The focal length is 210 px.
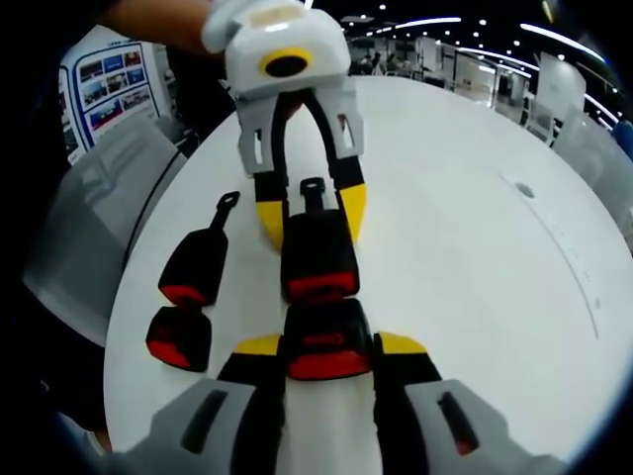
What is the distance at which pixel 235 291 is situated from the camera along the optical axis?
15.9 cm

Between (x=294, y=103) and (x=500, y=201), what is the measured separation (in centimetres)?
26.5

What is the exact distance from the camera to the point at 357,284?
129mm

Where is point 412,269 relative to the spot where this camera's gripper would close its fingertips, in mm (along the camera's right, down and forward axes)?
(66, -41, 29)

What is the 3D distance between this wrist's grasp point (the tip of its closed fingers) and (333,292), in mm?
31

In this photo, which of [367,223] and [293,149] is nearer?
[367,223]

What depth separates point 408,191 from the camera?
0.217 metres

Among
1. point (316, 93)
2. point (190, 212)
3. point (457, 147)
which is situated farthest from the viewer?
point (457, 147)

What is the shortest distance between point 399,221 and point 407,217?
0.012m

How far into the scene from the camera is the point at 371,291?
0.147m

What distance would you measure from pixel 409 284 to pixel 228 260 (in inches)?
6.21

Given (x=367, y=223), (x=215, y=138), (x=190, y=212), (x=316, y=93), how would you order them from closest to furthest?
(x=316, y=93) → (x=367, y=223) → (x=190, y=212) → (x=215, y=138)

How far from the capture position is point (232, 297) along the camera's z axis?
6.11 inches

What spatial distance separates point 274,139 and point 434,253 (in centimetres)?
16.0

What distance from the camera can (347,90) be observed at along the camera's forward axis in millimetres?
125

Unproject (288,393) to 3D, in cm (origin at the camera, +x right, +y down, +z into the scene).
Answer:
(-2.2, 9.5, 10.6)

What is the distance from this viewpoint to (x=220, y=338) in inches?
5.21

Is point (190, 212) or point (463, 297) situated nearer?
point (463, 297)

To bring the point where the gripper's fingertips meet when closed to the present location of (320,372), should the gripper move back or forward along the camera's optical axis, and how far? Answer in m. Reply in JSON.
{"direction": "back", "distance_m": 0.028}

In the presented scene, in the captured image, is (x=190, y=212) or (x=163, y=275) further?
(x=190, y=212)

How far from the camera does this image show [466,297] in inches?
5.17

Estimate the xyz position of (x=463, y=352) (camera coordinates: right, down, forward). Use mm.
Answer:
(96, 76, 106)

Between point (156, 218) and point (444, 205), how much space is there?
0.400 meters

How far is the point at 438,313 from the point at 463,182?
0.620ft

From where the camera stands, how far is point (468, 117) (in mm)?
442

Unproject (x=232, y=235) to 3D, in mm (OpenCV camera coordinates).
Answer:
(-94, -8, 202)

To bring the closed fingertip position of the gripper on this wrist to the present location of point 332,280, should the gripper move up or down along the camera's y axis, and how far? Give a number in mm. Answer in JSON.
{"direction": "up", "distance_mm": 39}
